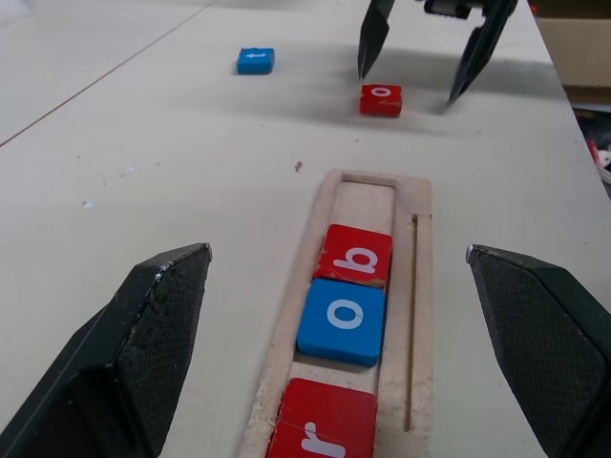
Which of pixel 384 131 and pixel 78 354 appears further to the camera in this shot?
pixel 384 131

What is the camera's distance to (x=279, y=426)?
0.388 feet

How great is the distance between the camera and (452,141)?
0.251 metres

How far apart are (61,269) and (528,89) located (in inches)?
13.90

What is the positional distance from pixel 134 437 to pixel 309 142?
21.3cm

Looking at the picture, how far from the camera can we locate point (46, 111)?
282 millimetres

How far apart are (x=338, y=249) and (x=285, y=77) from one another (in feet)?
0.684

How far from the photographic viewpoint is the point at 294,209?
8.11 inches

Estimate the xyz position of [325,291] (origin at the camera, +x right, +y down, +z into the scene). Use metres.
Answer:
(0.008, 0.025, 0.156)

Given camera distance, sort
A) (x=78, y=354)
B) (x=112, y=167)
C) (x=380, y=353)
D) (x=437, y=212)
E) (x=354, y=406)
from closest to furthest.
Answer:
(x=78, y=354) → (x=354, y=406) → (x=380, y=353) → (x=437, y=212) → (x=112, y=167)

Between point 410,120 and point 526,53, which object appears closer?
point 410,120

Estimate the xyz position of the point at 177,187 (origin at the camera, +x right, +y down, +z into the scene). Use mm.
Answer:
(-75, -25, 219)

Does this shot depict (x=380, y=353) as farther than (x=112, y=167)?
No

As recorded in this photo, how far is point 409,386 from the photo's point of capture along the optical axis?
13.3cm

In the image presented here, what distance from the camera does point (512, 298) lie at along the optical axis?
82 millimetres

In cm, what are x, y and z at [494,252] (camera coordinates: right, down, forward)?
(4.6, 0.5, 9.2)

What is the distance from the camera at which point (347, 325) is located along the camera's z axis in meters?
0.145

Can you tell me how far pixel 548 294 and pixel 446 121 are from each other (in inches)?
8.84

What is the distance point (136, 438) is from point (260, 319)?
0.307 ft

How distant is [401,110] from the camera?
28.1 centimetres

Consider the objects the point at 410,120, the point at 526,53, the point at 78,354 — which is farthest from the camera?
the point at 526,53

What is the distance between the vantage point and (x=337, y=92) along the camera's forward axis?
303 mm

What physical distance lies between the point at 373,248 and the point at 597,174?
160mm
